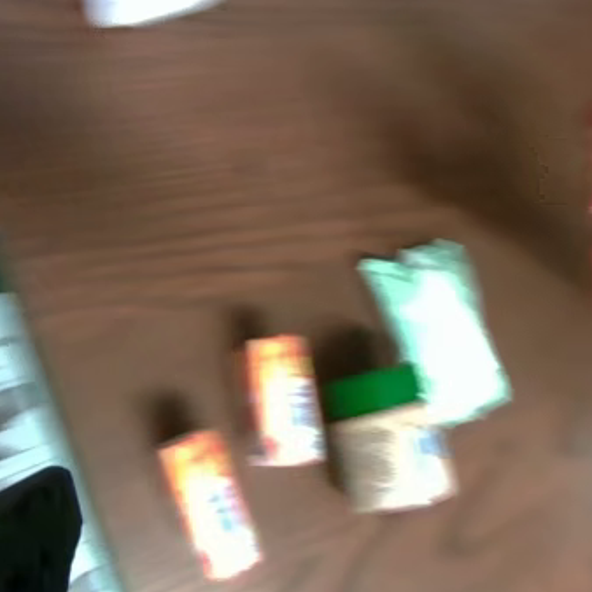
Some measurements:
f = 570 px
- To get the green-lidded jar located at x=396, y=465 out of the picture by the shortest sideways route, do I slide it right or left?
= right
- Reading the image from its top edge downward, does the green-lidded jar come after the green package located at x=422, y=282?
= yes
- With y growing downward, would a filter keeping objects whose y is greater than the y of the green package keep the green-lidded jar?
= yes
